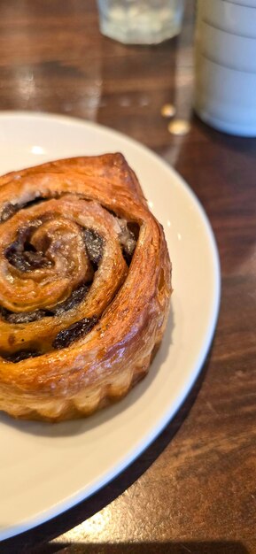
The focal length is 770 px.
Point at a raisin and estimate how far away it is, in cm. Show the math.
Location: (74, 332)
Edges: (52, 345), (96, 318)
Size in the image = √((96 − 52)² + (345 − 318)²) = 52 px
True size ≈ 1.7 cm
Distance = focal length × true size ÷ size in the image = 770 × 1.7 ÷ 52 = 25.2 cm
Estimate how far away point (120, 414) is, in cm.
26.2
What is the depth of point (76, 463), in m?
0.25
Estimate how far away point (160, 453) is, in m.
0.27
